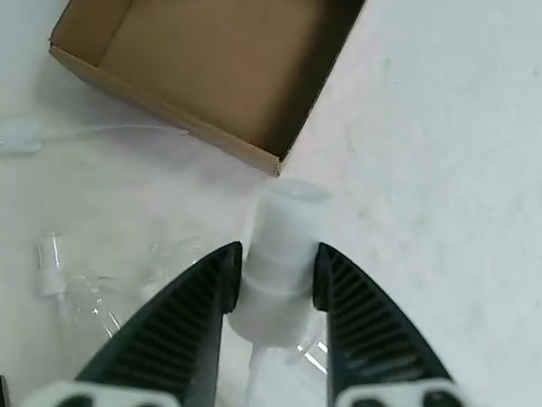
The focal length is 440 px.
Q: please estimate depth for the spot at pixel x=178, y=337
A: It's roughly 9.8 centimeters from the lens.
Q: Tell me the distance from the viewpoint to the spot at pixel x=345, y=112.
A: Around 32.2 centimeters.
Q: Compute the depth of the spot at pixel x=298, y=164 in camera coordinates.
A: It's 31.5 centimeters away.
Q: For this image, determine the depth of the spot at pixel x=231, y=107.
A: I'd say 32.2 centimeters.
